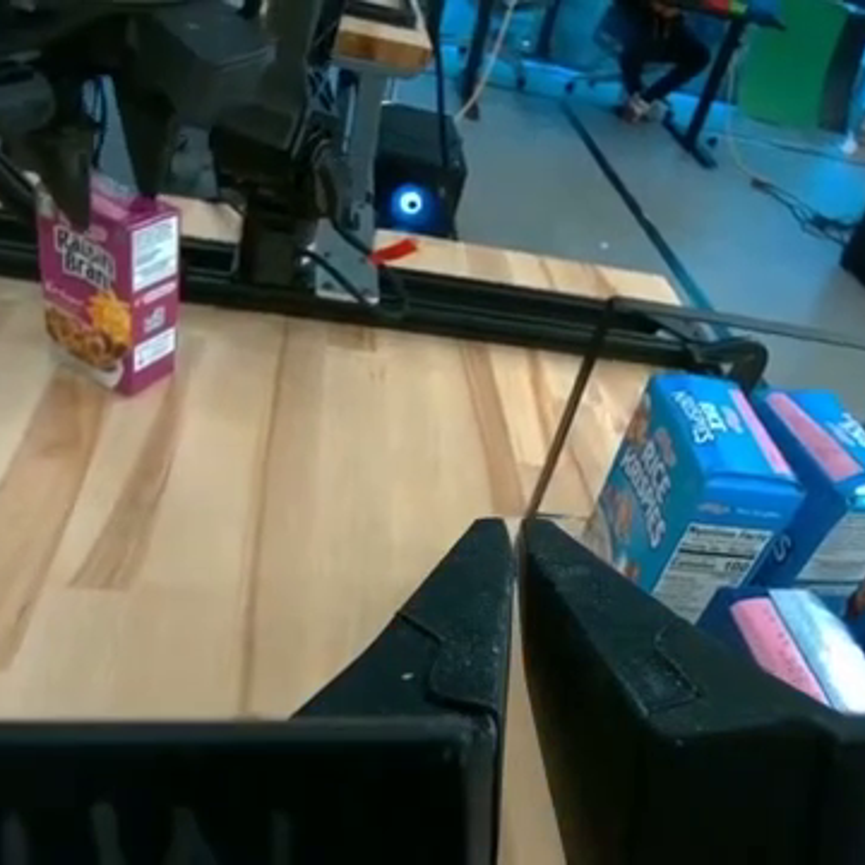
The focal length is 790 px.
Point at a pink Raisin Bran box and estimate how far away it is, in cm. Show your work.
Position in the image: (109, 265)
Edges: (108, 181), (108, 385)
Size in the image = 385 - 181 = 204 px
Actual size ≈ 12.5 cm
Distance = focal length × actual size / size in the image = 790 × 12.5 / 204 = 48.4 cm
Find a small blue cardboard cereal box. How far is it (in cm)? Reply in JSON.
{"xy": [702, 491], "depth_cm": 28.6}
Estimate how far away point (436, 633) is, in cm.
7.1
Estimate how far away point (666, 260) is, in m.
3.16
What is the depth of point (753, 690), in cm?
6.1
